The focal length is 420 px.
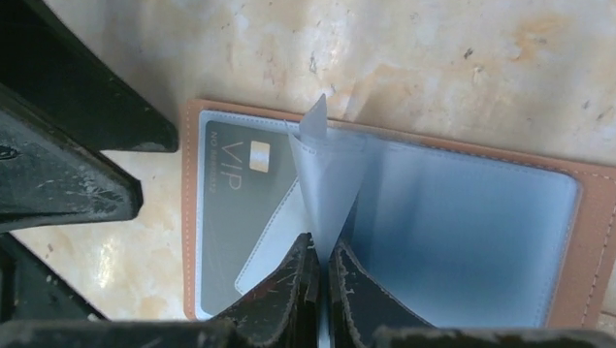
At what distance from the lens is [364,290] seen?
3.59 inches

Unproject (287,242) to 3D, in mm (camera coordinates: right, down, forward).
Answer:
(-7, 26, 159)

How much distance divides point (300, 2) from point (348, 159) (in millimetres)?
60

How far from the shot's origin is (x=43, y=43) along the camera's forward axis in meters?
0.168

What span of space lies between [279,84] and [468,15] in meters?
0.071

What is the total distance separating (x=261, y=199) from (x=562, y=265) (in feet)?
0.341

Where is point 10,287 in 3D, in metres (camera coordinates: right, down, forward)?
(-0.201, 0.077, 0.292)

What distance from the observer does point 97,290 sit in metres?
0.249

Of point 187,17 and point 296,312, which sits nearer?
point 296,312

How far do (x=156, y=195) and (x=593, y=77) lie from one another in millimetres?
183

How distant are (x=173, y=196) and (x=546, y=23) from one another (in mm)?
165

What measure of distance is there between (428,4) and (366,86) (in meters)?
0.032

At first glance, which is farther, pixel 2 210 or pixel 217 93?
pixel 217 93

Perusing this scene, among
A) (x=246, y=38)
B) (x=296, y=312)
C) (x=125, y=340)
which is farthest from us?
(x=246, y=38)

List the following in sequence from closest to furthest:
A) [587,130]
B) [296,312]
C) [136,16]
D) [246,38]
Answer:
[296,312]
[587,130]
[246,38]
[136,16]

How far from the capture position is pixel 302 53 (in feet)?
0.502

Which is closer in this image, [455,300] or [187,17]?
[455,300]

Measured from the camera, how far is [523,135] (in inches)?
4.65

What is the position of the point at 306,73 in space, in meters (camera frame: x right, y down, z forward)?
(0.000, -0.036, 0.153)

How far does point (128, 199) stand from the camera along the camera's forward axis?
136 millimetres

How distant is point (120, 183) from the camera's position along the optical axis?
0.134 metres

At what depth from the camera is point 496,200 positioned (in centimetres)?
12.1

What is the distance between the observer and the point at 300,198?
0.153 meters
